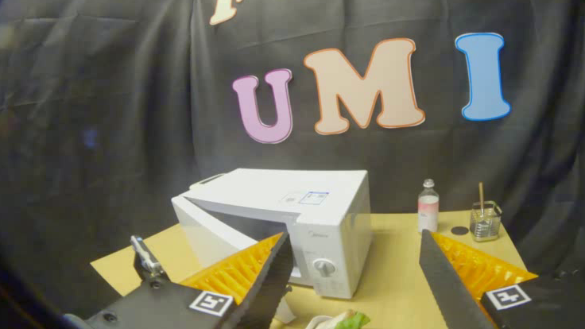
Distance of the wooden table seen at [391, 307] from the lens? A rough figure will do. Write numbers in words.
forty-two centimetres
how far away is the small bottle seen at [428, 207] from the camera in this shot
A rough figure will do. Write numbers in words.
sixty-two centimetres
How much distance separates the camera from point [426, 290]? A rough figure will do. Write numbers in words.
forty-four centimetres
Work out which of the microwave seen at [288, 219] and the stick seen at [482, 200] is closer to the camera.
the microwave
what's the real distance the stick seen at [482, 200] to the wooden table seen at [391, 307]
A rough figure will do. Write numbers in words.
forty-two centimetres
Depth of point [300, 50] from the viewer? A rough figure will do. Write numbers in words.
seventy-nine centimetres
